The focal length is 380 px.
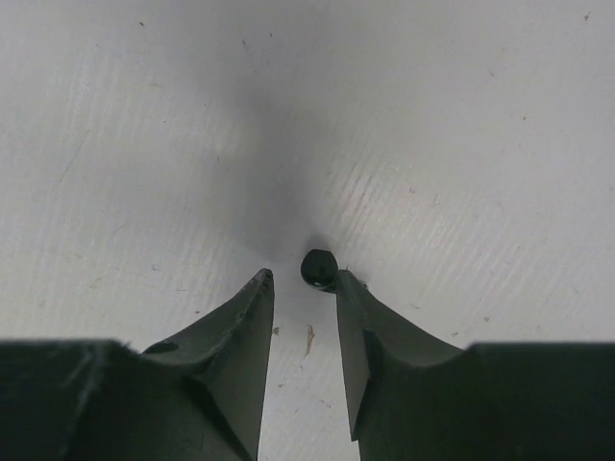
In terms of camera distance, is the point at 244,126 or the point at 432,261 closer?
the point at 244,126

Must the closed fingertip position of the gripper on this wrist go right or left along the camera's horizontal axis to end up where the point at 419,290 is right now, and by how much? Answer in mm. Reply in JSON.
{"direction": "right", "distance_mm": 52}

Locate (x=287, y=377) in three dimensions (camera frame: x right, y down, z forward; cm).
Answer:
(-1.0, 6.9, 17.7)

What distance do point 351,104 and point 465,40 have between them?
0.05 m

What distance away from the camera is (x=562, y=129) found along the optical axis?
15.6 cm

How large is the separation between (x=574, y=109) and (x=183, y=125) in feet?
0.52

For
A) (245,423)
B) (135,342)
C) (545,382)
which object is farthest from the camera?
(135,342)

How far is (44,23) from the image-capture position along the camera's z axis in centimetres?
12.7

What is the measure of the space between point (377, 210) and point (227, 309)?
8.2 centimetres

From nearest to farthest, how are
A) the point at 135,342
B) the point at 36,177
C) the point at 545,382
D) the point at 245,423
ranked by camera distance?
the point at 545,382, the point at 245,423, the point at 36,177, the point at 135,342

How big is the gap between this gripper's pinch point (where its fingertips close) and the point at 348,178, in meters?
0.04

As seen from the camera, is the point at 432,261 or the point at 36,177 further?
the point at 432,261

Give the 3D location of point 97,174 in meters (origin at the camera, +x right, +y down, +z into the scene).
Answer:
(-0.081, -0.023, 0.142)

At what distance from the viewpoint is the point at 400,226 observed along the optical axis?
0.529 ft

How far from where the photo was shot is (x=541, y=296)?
0.18m

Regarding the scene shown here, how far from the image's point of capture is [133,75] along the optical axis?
5.28 inches

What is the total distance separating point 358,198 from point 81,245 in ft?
0.38

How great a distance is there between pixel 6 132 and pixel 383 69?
14.2 centimetres

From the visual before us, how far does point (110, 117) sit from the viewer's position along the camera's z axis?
13.7 centimetres

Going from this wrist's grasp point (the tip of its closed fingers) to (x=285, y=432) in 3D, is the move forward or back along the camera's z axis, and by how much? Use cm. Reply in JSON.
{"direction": "forward", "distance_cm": 3.6}

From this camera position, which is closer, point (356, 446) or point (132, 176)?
point (356, 446)

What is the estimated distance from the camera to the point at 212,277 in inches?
6.25

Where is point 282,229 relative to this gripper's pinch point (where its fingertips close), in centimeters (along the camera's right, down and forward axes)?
(-1.0, -1.9, 0.7)

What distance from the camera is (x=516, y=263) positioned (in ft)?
0.56

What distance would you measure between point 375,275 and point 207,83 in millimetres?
104

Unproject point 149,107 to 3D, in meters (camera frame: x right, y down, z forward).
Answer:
(-0.059, -0.047, 0.138)

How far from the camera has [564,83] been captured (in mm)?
151
